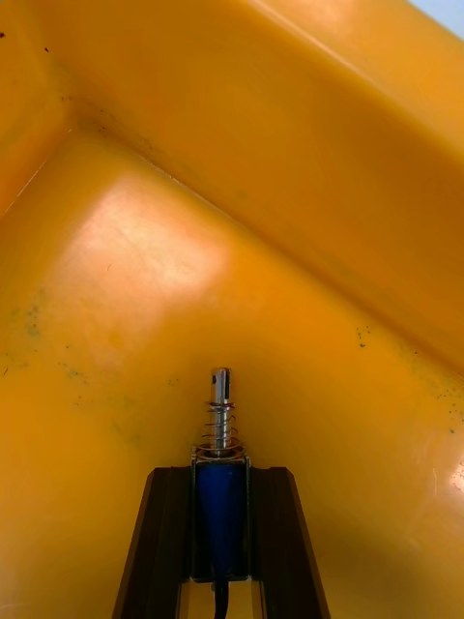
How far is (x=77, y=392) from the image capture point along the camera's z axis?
10.6 centimetres

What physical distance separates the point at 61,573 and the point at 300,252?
109 millimetres

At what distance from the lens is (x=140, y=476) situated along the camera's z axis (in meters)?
0.105

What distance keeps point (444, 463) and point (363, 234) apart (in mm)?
80

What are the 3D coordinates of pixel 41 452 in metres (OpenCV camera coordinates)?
(-0.050, 0.042, 0.103)

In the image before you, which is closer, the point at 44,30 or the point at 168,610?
the point at 168,610

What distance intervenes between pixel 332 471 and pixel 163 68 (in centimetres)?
11.1

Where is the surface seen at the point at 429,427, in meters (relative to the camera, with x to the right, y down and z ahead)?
(0.063, 0.039, 0.114)

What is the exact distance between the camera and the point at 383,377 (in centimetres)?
11.4

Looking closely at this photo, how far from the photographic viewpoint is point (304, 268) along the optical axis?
0.378 ft

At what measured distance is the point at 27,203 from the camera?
0.111 m

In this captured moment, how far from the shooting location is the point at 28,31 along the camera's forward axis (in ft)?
0.270

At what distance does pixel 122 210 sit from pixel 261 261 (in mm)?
44

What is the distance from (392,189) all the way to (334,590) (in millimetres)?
110

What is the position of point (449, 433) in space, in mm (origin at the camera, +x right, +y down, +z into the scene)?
(69, 41, 114)

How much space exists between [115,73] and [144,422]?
88mm

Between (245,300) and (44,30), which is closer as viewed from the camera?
(44,30)

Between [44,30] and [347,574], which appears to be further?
[347,574]

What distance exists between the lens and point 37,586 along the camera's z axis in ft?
0.327

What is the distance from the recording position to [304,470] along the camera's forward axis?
0.359 ft

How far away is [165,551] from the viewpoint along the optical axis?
0.241 ft

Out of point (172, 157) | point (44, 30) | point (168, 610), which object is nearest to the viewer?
point (168, 610)

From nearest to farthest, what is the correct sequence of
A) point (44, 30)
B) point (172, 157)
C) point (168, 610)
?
1. point (168, 610)
2. point (44, 30)
3. point (172, 157)
